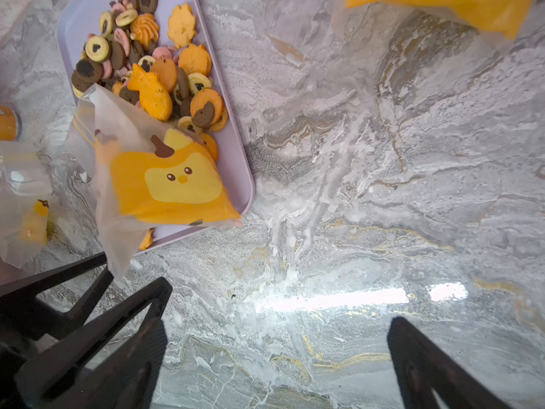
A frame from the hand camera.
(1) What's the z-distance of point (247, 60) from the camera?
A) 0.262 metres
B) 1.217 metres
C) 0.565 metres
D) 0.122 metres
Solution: A)
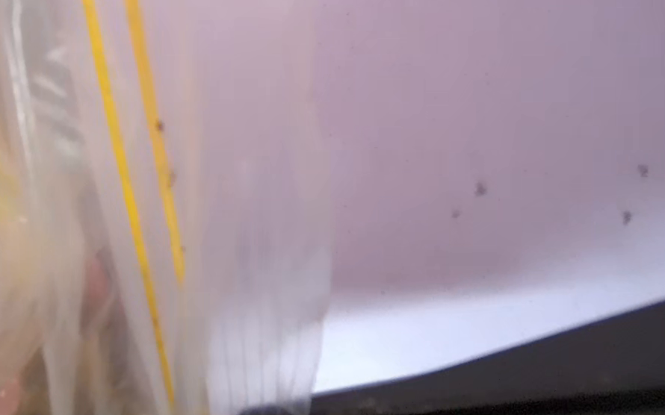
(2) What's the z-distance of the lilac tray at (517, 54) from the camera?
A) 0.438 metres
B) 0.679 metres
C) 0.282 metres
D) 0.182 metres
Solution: D)
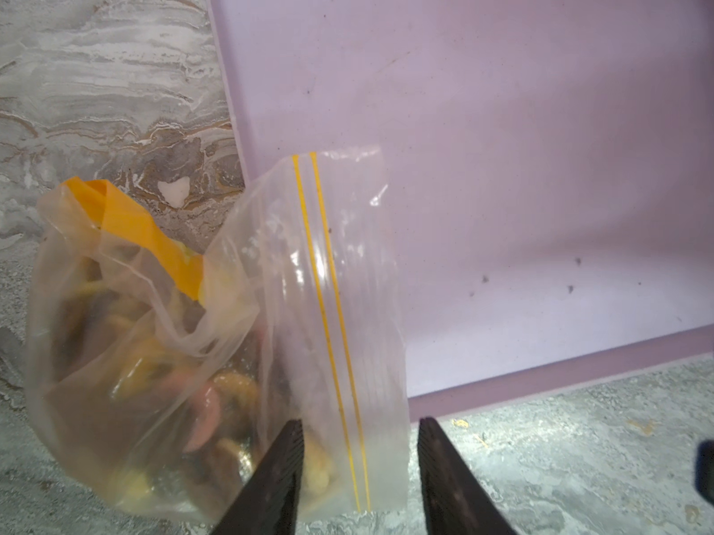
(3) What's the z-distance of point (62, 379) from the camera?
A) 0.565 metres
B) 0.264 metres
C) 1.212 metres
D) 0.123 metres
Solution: D)
